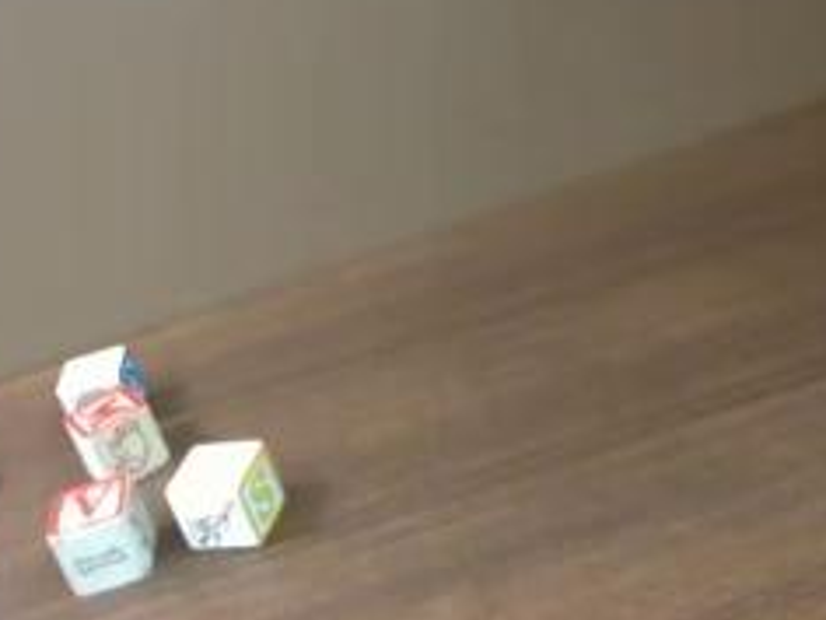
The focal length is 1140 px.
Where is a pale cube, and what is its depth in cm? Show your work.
Position in the image: (222, 492)
Endpoints: (166, 495), (285, 495)
Size in the image = 285 - 166 = 119 px
Actual size ~ 4.5 cm
Depth = focal length * actual size / size in the image = 1140 * 4.5 / 119 = 43.1 cm
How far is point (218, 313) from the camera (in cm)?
63.1
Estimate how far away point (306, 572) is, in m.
0.412
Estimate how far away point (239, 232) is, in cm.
62.9
